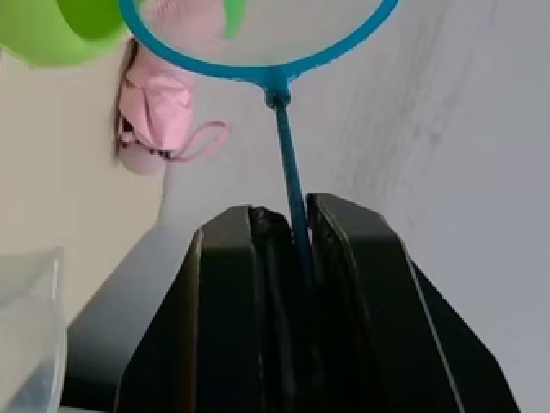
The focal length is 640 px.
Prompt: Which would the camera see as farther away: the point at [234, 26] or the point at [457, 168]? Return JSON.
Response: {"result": "point at [457, 168]"}

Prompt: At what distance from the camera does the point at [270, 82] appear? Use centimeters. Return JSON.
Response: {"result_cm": 16.0}

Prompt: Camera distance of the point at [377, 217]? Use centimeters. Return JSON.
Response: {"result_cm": 8.4}

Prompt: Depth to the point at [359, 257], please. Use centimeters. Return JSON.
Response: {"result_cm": 7.2}

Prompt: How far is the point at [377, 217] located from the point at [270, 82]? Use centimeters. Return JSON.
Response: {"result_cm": 8.3}

